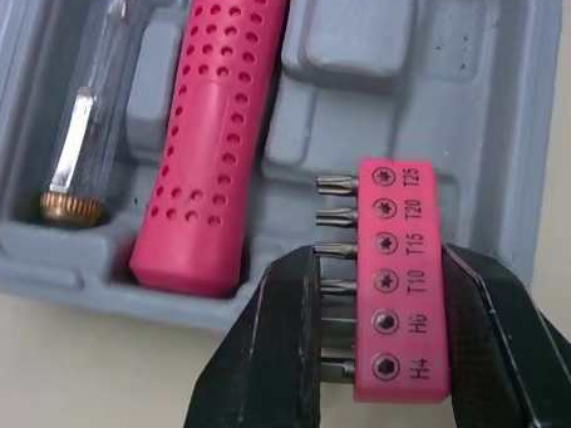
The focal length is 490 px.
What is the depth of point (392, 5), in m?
0.108
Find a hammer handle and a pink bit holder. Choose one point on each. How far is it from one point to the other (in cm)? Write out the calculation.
Hammer handle: pixel (220, 103), depth ≈ 10.7 cm
Pink bit holder: pixel (399, 290), depth ≈ 8.8 cm
Gap across the image ≈ 5.3 cm
Depth gap = 10.7 - 8.8 = 1.9 cm
Total distance = √(gap across the image² + depth gap²) = √(5.3² + 1.9²) = 5.6 cm
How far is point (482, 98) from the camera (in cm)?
12.2
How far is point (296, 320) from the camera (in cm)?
6.9
